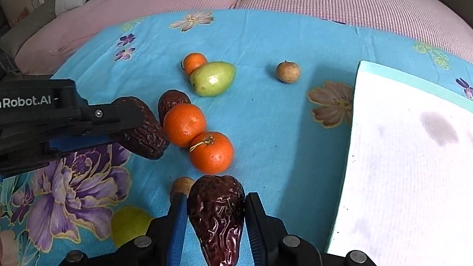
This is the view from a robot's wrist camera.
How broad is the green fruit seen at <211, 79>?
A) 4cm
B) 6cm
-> A
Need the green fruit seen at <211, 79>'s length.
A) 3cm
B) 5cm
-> B
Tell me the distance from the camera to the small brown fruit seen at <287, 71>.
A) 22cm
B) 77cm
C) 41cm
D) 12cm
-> A
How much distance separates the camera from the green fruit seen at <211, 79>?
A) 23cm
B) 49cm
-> A
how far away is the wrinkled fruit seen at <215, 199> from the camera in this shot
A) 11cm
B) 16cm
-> A
